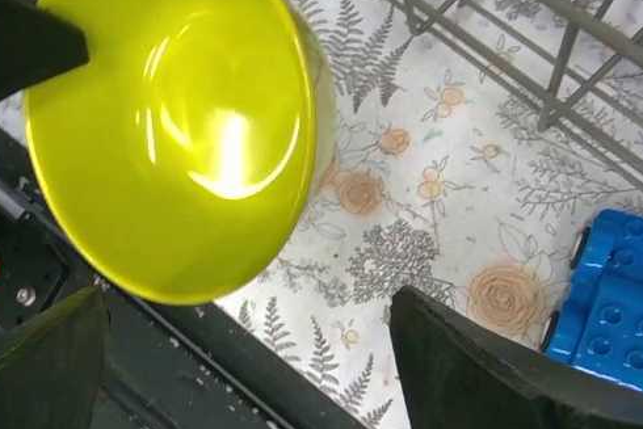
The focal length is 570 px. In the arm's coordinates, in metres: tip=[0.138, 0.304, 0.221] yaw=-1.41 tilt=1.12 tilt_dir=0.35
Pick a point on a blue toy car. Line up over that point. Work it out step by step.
Blue toy car: at (641, 285)
Where the gripper would land: (383, 326)
Offset right in the picture ≈ 0.130 m
Offset up in the picture ≈ 0.017 m
Picture right, in the arm's axes = (cos(yaw), sin(yaw)) = (cos(-1.41), sin(-1.41)) = (0.160, -0.987)
Picture up, in the arm's axes = (-sin(yaw), cos(yaw)) = (0.987, 0.160)
Move = offset right * picture right + offset up * picture up = 0.130 * (0.160, -0.987) + 0.017 * (0.987, 0.160) = (0.038, -0.126) m
Target = tip + move = (0.138, 0.304) + (0.038, -0.126) = (0.176, 0.178) m
Length of the move = sqrt(0.038^2 + (-0.126)^2) = 0.132 m
Lined up to begin with (within 0.02 m)? 0.132 >= 0.02, so no
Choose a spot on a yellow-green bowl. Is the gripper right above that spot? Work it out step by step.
Yellow-green bowl: at (181, 130)
Where the gripper would land: (383, 326)
Offset right in the picture ≈ -0.042 m
Offset up in the picture ≈ 0.068 m
Picture right, in the arm's axes = (cos(yaw), sin(yaw)) = (cos(-1.41), sin(-1.41)) = (0.160, -0.987)
Picture up, in the arm's axes = (-sin(yaw), cos(yaw)) = (0.987, 0.160)
Move = offset right * picture right + offset up * picture up = -0.042 * (0.160, -0.987) + 0.068 * (0.987, 0.160) = (0.060, 0.052) m
Target = tip + move = (0.138, 0.304) + (0.060, 0.052) = (0.198, 0.356) m
Length of the move = sqrt(0.060^2 + 0.052^2) = 0.079 m
Lined up (within 0.02 m)? 0.079 >= 0.02, so no
